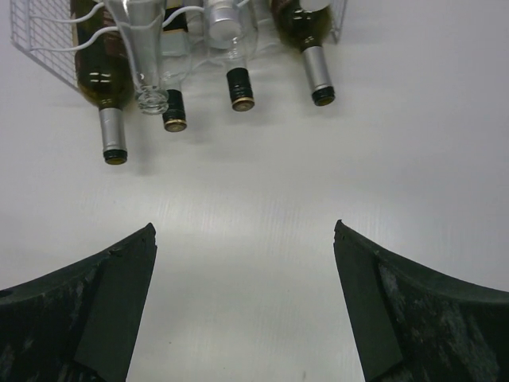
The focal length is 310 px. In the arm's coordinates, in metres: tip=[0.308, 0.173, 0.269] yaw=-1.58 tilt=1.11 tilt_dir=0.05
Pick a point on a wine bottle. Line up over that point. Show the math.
Wine bottle: at (231, 23)
Going straight down, the gripper lands at: (277, 255)
Gap right in the picture ≈ -0.030 m
Gap up in the picture ≈ 0.212 m
Picture right, in the arm's axes = (cos(yaw), sin(yaw)) = (cos(-1.58), sin(-1.58)) = (-0.009, -1.000)
Picture up, in the arm's axes = (-sin(yaw), cos(yaw)) = (1.000, -0.009)
Move = gap right × picture right + gap up × picture up = -0.030 × (-0.009, -1.000) + 0.212 × (1.000, -0.009) = (0.212, 0.028) m
New position = tip + move = (0.308, 0.173) + (0.212, 0.028) = (0.520, 0.201) m
Distance to move = √(0.212² + 0.028²) = 0.214 m
Lined up before moving (within 0.02 m)? 0.214 ≥ 0.02, so no
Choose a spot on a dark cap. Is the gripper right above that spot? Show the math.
Dark cap: at (239, 83)
Going straight down, the gripper lands at: (277, 255)
Gap right in the picture ≈ -0.037 m
Gap up in the picture ≈ 0.202 m
Picture right, in the arm's axes = (cos(yaw), sin(yaw)) = (cos(-1.58), sin(-1.58)) = (-0.009, -1.000)
Picture up, in the arm's axes = (-sin(yaw), cos(yaw)) = (1.000, -0.009)
Move = gap right × picture right + gap up × picture up = -0.037 × (-0.009, -1.000) + 0.202 × (1.000, -0.009) = (0.202, 0.035) m
New position = tip + move = (0.308, 0.173) + (0.202, 0.035) = (0.510, 0.208) m
Distance to move = √(0.202² + 0.035²) = 0.205 m
Lined up (within 0.02 m)? 0.205 ≥ 0.02, so no
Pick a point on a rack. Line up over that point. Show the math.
Rack: at (33, 31)
Going straight down, the gripper lands at: (277, 255)
Gap right in the picture ≈ -0.263 m
Gap up in the picture ≈ 0.248 m
Picture right, in the arm's axes = (cos(yaw), sin(yaw)) = (cos(-1.58), sin(-1.58)) = (-0.009, -1.000)
Picture up, in the arm's axes = (-sin(yaw), cos(yaw)) = (1.000, -0.009)
Move = gap right × picture right + gap up × picture up = -0.263 × (-0.009, -1.000) + 0.248 × (1.000, -0.009) = (0.250, 0.261) m
New position = tip + move = (0.308, 0.173) + (0.250, 0.261) = (0.558, 0.434) m
Distance to move = √(0.250² + 0.261²) = 0.361 m
Lined up before moving (within 0.02 m)? 0.361 ≥ 0.02, so no
